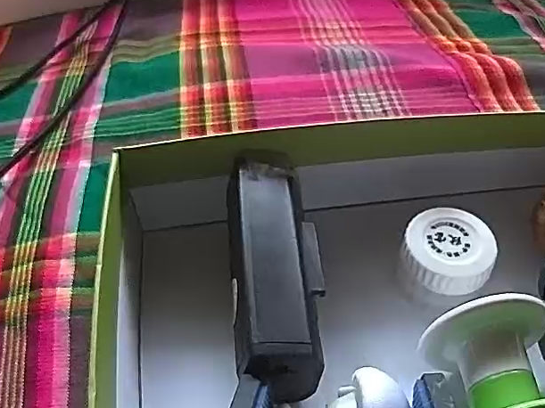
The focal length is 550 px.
Q: Determine the physical width of the white cap at (448,246). I need it in millimeters. Return JSON.
A: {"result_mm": 27}
Q: Depth reading at the white cap at (448,246)? I need it in millimeters. Return JSON.
A: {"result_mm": 149}
